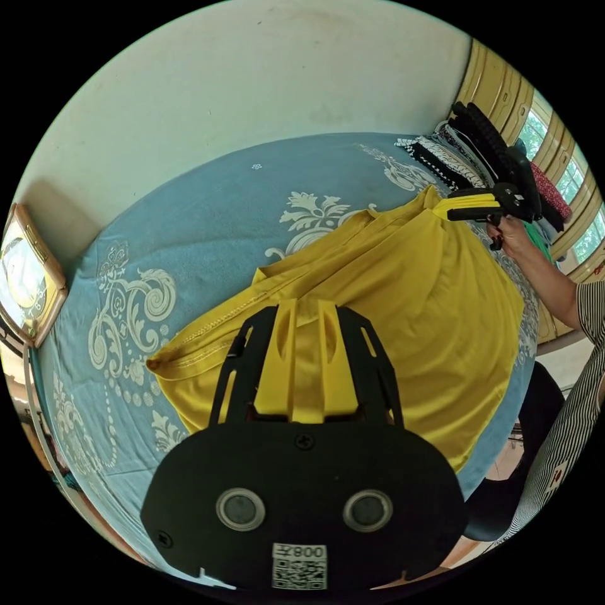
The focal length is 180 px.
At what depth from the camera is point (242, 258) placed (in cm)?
26.9

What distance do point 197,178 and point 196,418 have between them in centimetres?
51.9

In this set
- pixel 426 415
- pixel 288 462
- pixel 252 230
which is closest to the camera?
pixel 288 462

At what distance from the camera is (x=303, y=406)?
195 mm

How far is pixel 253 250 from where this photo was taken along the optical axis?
27.4 centimetres

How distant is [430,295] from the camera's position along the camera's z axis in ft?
0.88

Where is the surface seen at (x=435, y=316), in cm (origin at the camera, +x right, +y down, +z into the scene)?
(22.1, 1.2, 25.3)

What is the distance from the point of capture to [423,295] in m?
0.26

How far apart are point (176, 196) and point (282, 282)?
36.8 centimetres

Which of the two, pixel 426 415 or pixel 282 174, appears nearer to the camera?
pixel 426 415

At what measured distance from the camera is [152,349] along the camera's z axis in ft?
0.69

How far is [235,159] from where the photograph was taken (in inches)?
14.34

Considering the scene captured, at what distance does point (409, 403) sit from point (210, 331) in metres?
0.29

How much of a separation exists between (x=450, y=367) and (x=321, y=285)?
254 millimetres

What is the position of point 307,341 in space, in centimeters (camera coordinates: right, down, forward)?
(0.3, 4.1, 22.1)

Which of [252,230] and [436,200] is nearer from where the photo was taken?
[252,230]

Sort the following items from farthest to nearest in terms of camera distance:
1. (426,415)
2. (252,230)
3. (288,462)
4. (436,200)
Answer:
(436,200), (252,230), (426,415), (288,462)

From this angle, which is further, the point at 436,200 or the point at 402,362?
the point at 436,200

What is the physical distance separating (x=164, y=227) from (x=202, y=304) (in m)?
0.22

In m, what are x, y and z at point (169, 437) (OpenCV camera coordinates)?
(-0.202, 0.191, 0.171)

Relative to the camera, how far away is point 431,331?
24.4 cm

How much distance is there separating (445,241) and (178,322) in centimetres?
54.9

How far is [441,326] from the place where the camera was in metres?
0.25
